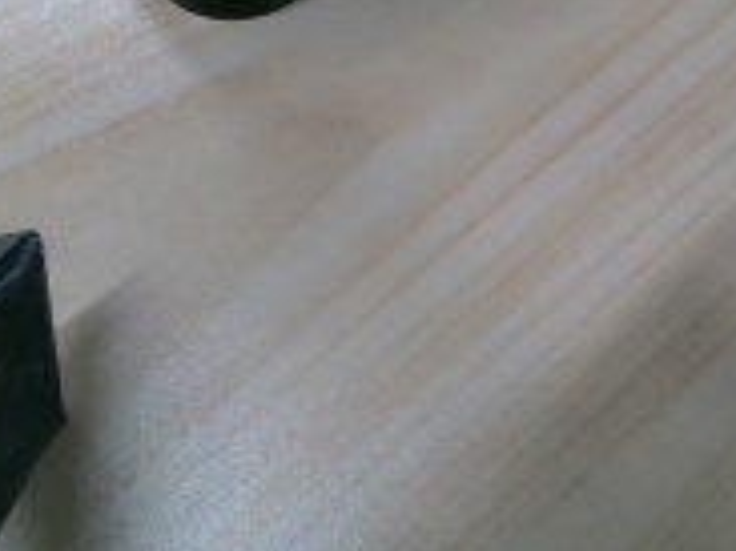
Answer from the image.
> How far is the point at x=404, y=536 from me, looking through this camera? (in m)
0.096 metres.
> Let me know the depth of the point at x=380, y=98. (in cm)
I'd say 11.8 centimetres.
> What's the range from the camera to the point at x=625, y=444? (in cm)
10.1 centimetres, roughly.
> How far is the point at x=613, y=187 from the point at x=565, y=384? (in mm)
Just about 28 millimetres.
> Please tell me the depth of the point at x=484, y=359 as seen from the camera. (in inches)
The depth is 4.1 inches.
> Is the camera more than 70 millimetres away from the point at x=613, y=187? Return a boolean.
true
